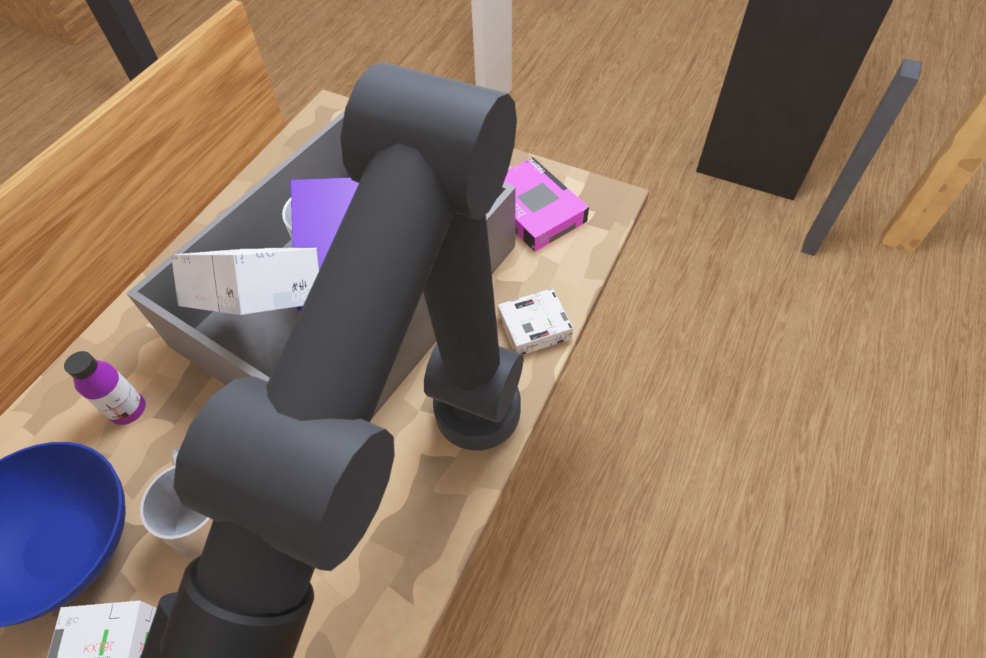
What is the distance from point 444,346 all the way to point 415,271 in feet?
0.819

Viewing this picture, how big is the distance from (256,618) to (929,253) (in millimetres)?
2073

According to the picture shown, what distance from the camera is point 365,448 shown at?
0.347 m

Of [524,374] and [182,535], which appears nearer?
[182,535]

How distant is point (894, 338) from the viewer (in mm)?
1708

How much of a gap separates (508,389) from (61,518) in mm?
536

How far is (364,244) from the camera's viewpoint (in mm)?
380

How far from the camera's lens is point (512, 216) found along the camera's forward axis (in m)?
0.909

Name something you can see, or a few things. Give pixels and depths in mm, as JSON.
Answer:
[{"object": "box", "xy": [543, 205], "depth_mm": 974}]

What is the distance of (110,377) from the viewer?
76.5cm

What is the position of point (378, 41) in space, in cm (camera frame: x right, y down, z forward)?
(-43.6, -109.7, 250.1)

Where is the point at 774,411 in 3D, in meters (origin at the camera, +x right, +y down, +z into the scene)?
(0.687, 0.200, 1.600)

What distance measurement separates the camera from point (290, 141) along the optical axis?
1114 millimetres

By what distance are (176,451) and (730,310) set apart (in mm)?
1452

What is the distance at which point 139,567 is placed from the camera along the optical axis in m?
0.725

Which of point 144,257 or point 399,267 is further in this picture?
point 144,257

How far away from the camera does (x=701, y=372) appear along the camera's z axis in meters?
1.665

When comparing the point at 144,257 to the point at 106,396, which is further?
the point at 144,257
